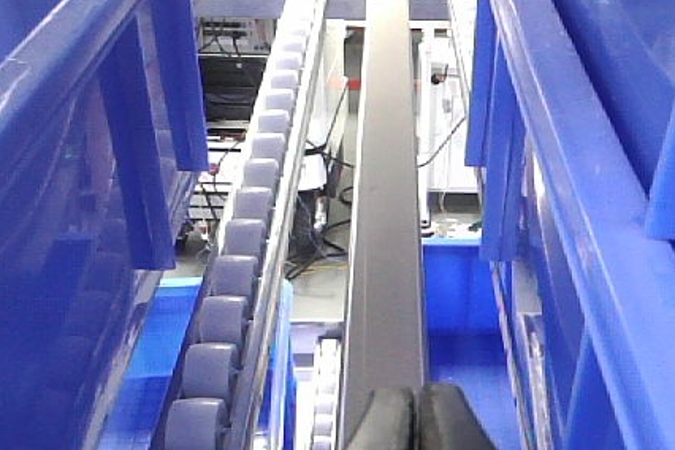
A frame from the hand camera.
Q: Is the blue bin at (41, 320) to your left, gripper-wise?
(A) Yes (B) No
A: (A)
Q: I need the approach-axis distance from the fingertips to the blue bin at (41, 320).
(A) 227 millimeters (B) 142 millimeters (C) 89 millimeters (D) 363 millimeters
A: (B)
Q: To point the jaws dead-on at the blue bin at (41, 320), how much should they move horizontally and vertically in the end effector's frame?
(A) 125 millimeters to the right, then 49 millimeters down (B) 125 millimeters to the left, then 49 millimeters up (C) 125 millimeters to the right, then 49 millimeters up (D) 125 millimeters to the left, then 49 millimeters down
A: (D)
